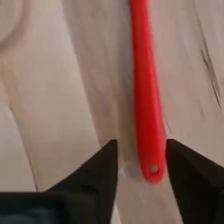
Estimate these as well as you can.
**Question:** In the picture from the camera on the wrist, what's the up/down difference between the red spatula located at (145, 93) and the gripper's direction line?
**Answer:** Up: 0.9 inches

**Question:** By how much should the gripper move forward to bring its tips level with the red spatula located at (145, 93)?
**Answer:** 1.0 inches

